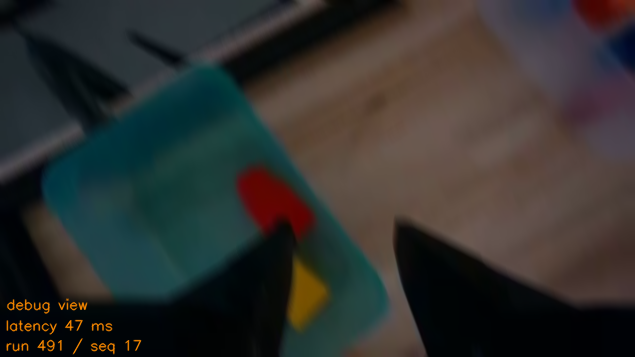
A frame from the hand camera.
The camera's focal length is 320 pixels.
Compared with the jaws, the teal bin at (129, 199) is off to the left.
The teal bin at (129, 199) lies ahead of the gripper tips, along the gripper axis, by 128 millimetres.
